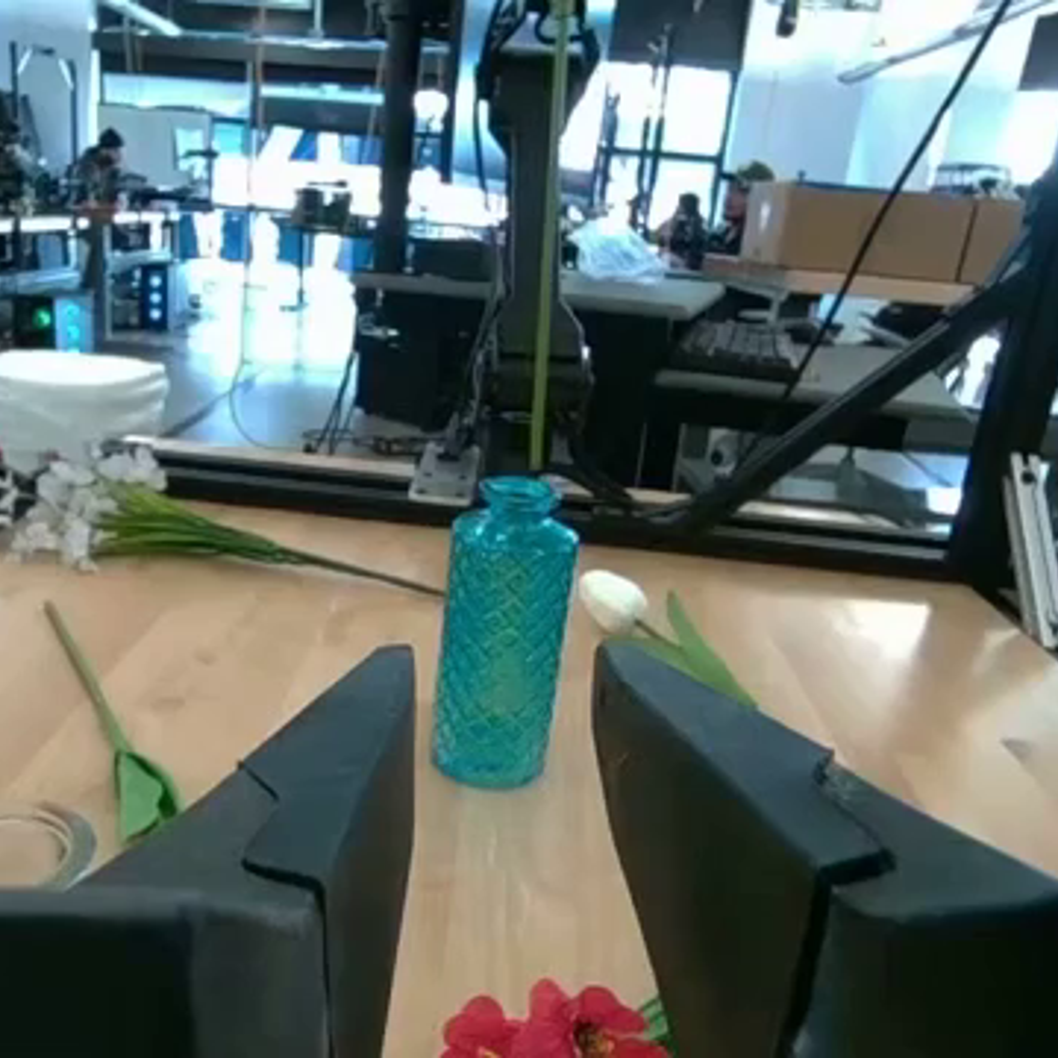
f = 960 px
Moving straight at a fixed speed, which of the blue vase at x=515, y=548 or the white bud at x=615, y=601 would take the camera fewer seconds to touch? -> the blue vase
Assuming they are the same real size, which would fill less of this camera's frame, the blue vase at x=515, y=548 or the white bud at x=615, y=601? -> the white bud
